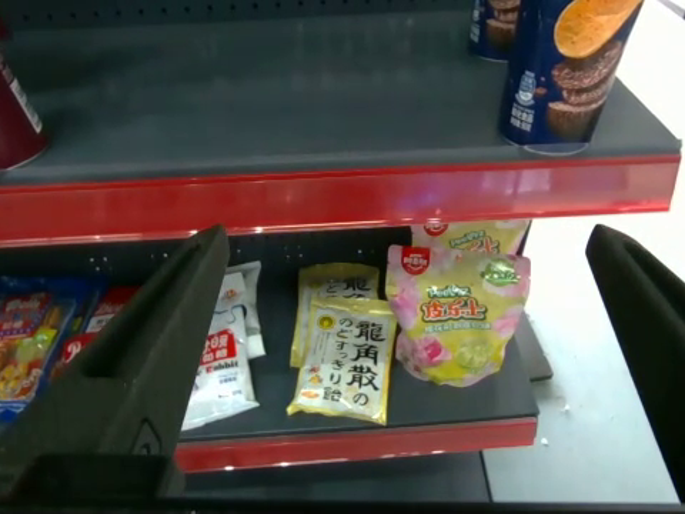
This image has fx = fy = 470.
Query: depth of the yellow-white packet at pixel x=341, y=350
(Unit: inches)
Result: 27.3in
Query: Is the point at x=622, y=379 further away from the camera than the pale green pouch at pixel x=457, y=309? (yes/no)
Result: yes
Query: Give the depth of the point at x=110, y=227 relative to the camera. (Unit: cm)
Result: 32.4cm
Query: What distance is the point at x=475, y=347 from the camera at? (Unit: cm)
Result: 64.1cm
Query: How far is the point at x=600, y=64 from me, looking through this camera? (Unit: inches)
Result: 10.8in
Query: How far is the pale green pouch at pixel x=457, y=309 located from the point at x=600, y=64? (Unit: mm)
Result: 374mm
